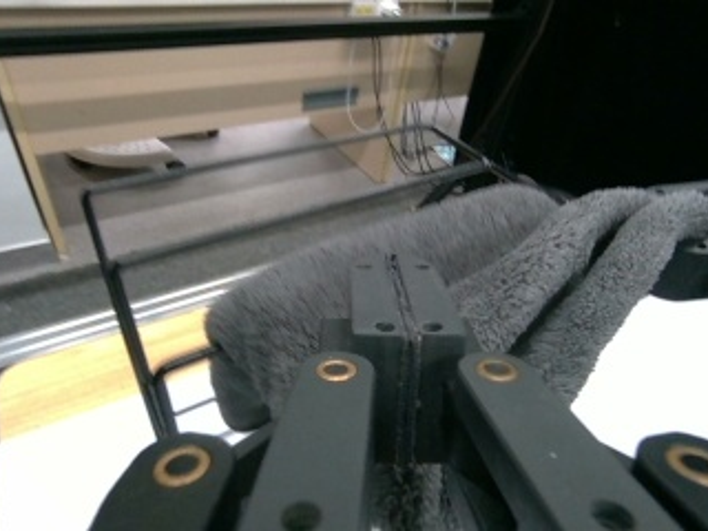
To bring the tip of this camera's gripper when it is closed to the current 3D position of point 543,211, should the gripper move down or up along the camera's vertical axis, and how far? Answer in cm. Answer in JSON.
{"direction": "up", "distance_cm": 2.5}

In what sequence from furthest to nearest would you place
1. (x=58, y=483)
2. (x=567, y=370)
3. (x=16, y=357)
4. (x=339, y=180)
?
(x=339, y=180) → (x=16, y=357) → (x=58, y=483) → (x=567, y=370)

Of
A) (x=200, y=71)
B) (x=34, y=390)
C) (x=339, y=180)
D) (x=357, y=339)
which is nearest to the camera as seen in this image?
(x=357, y=339)

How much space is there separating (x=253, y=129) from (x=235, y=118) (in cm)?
69.3

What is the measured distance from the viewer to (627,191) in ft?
0.490

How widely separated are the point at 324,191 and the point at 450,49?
0.673m

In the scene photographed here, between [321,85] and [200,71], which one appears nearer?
[200,71]

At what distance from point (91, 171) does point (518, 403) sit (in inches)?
76.30

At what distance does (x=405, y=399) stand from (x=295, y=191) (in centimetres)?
175.4

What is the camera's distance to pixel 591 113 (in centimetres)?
150.9

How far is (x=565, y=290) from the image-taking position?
14.5 cm

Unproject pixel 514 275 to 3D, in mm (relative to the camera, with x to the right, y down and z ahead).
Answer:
(47, 3, 144)

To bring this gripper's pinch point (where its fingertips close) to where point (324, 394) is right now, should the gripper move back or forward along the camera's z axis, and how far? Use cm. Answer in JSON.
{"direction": "back", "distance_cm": 4.9}

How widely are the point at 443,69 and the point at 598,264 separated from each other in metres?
1.768

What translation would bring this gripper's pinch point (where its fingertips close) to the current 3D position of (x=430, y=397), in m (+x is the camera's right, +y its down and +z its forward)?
(0.006, 0.016, -0.033)

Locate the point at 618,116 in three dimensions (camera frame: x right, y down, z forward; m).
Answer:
(0.783, -0.444, 1.441)

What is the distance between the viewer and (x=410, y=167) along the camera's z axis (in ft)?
6.473

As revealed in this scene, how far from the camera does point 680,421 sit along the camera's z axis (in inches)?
18.80

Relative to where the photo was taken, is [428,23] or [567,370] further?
[428,23]

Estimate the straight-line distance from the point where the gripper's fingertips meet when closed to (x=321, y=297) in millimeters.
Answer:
46

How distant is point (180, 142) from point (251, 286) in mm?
1972

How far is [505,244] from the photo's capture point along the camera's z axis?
0.163m

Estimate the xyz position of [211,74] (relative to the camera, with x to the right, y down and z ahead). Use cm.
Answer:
(-39.8, -53.3, 131.4)

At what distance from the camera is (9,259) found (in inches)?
52.13

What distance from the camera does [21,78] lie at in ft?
3.507

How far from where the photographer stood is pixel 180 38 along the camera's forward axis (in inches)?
35.32

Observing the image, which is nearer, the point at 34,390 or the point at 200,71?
the point at 34,390
